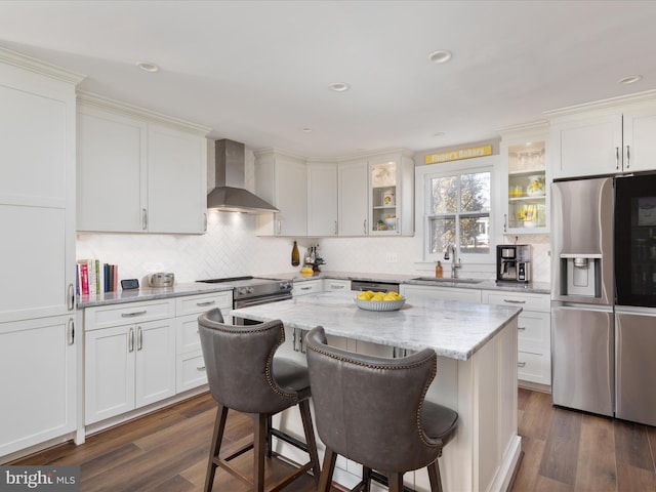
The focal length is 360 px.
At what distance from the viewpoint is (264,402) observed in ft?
5.42

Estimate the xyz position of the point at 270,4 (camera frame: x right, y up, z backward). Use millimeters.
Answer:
(-283, 1180, -1766)

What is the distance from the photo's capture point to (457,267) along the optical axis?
4.39 m

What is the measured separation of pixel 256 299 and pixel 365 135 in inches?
83.8

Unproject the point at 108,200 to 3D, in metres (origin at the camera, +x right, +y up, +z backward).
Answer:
(-1.79, 0.37, -2.95)

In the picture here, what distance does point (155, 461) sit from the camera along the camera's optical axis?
7.55 ft

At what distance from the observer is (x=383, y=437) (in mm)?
1238

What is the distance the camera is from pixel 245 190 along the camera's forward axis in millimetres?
4246

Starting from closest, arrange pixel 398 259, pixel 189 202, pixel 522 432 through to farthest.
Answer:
pixel 522 432
pixel 189 202
pixel 398 259

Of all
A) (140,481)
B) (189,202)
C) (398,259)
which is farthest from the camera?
(398,259)

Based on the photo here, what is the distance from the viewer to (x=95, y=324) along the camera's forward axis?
8.55ft

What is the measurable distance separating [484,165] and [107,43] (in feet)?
12.3

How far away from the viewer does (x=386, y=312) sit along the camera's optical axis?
220cm

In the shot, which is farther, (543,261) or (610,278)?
(543,261)

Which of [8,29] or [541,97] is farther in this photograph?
[541,97]

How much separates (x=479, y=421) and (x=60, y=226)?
9.08 feet

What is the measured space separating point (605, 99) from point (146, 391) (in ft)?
14.4

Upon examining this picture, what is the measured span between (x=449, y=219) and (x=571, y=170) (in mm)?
1571

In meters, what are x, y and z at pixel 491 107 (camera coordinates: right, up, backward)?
(1.41, 1.20, -3.12)

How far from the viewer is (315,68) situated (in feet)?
7.93

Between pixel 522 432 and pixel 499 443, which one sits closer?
pixel 499 443

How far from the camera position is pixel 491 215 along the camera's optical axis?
13.7 ft

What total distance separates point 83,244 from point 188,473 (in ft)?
6.76
